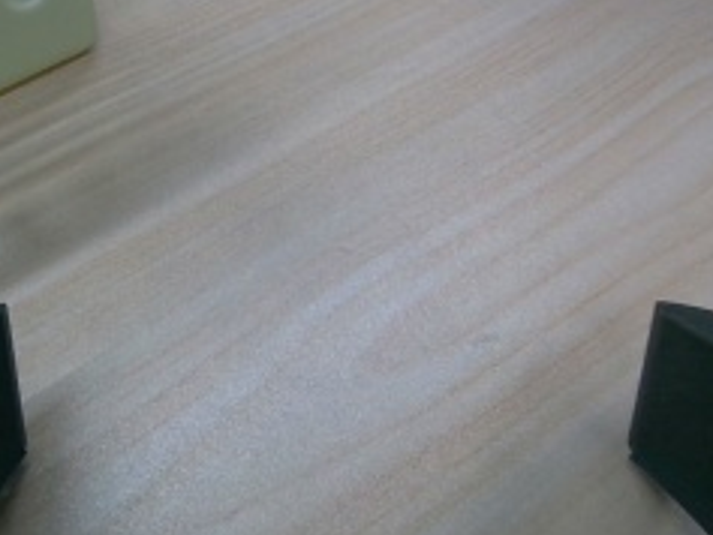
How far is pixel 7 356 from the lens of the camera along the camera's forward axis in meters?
0.075

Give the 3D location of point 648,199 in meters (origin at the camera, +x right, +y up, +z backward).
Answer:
(0.054, 0.013, -0.131)

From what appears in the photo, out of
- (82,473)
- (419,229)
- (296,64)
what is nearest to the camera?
(82,473)

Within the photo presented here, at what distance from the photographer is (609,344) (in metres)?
0.113

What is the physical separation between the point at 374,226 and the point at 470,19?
65mm

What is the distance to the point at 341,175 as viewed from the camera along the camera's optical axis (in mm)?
126

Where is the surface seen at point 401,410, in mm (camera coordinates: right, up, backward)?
(7, -22, -102)

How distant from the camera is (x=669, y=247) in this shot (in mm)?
125

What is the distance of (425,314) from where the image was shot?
0.111m

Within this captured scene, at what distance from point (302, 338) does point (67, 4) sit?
82 millimetres

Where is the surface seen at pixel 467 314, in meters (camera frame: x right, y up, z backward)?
(0.018, -0.008, -0.112)

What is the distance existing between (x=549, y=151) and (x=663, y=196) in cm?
2.2

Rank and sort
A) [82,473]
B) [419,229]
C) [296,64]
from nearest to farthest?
[82,473] < [419,229] < [296,64]

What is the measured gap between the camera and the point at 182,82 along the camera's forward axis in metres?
0.135

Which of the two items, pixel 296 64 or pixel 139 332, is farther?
pixel 296 64

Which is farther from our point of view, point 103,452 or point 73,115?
point 73,115

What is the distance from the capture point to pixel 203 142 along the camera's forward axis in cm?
12.7

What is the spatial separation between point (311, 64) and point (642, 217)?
0.073m

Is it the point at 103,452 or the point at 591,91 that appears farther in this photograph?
the point at 591,91

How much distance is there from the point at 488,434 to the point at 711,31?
117 mm

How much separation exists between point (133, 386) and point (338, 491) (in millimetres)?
35

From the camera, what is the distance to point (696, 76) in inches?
5.99

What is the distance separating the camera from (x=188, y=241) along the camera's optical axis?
11.3 centimetres
